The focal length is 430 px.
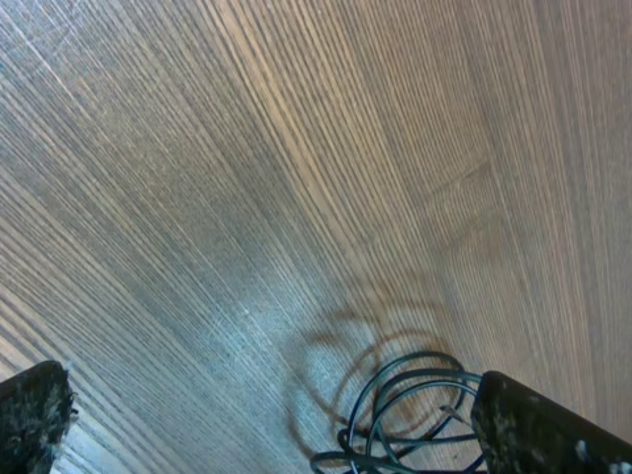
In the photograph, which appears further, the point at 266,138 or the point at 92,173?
the point at 266,138

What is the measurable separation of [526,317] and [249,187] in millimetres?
222

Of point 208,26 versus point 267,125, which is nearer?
point 208,26

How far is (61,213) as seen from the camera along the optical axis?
153mm

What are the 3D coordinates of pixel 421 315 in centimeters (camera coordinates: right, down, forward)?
(6.2, 4.6, 25.7)

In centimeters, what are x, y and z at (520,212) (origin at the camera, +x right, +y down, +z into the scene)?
(11.9, -1.4, 26.0)

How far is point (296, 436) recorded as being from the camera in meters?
0.251

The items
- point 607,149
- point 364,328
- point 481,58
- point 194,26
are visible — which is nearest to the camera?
point 194,26

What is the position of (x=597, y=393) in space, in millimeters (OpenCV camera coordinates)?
(240, 134, 386)

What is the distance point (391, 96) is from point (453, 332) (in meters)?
0.155

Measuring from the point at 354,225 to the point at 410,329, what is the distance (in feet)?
0.275

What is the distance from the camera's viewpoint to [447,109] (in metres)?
0.211

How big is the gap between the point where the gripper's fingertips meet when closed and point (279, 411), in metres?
0.157

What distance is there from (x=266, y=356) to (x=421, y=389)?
0.119m

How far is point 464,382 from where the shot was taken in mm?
298

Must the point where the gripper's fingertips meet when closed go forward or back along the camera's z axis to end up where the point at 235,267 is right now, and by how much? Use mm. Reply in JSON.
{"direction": "forward", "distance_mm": 99}

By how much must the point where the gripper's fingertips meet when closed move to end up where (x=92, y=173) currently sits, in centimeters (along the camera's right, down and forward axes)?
(-7.4, -5.8, 5.8)

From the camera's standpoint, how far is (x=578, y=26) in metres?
0.228

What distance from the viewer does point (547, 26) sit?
0.219 meters

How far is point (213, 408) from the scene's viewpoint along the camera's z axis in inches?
8.59

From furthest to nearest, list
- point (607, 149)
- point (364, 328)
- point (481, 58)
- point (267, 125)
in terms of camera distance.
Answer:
point (607, 149)
point (364, 328)
point (481, 58)
point (267, 125)

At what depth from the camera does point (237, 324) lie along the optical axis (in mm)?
205

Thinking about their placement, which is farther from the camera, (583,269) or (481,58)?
(583,269)

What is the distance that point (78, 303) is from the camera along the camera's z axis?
168mm

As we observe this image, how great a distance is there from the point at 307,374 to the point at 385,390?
0.060 meters

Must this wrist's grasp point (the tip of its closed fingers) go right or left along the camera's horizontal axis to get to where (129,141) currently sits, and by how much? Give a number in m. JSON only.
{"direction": "left", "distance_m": 0.060}

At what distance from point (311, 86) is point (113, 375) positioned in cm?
15.5
